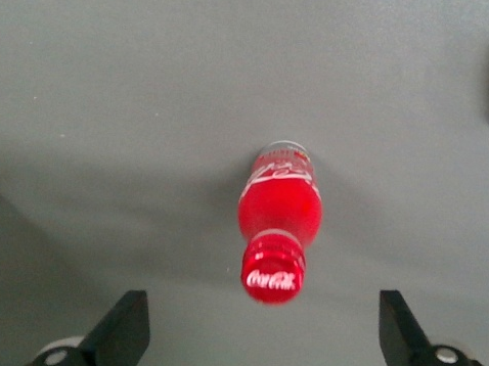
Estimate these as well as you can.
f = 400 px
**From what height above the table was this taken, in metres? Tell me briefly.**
The lens's height over the table is 0.334 m.

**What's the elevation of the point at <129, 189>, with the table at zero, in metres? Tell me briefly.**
Measured up from the table, the point at <129, 189> is at 0.000 m.

